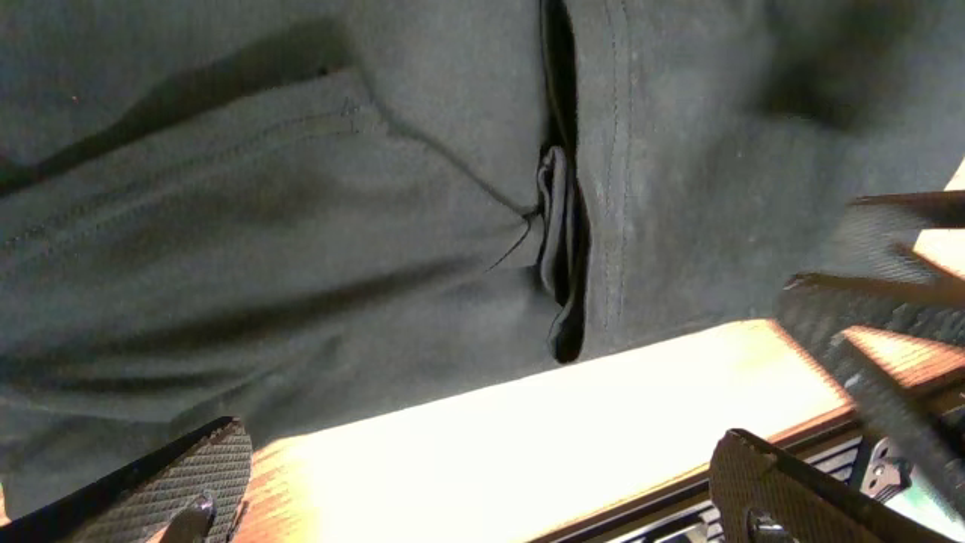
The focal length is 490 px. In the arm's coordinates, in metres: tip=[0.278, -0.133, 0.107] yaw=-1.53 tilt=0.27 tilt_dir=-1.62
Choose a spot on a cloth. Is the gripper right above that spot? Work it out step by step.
Cloth: at (367, 204)
Spot straight below the gripper: (410, 244)
Offset right in the image ≈ -0.013 m
Offset up in the image ≈ 0.018 m
Image right, in the arm's axes = (cos(yaw), sin(yaw)) = (cos(-1.53), sin(-1.53)) = (0.041, -0.999)
Image up, in the arm's axes = (-sin(yaw), cos(yaw)) = (0.999, 0.041)
Move = offset right · image right + offset up · image up = -0.013 · (0.041, -0.999) + 0.018 · (0.999, 0.041) = (0.017, 0.014) m
New position = tip + move = (0.278, -0.133) + (0.017, 0.014) = (0.295, -0.119) m
Distance to move = √(0.017² + 0.014²) = 0.022 m
Lined up (within 0.02 m)? 0.022 ≥ 0.02, so no
